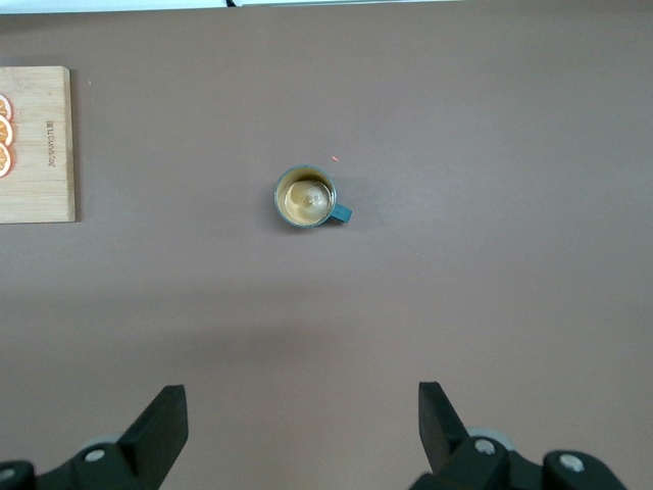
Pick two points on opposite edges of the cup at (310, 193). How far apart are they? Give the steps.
Physical span ~ 9.6 cm
Opposite edges: (306, 165), (316, 226)
Apparent span = sqrt((316 - 306)**2 + (226 - 165)**2) = 62 px
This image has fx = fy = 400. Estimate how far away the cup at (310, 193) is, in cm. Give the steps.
Depth = focal length * physical span / apparent span = 400 * 9.6 / 62 = 61.9 cm
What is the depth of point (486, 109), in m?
0.604
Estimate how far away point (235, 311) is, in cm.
62.1
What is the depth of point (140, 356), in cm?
62.5
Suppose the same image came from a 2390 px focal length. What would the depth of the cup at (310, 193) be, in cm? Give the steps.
Depth = focal length * physical span / apparent span = 2390 * 9.6 / 62 = 370.1 cm
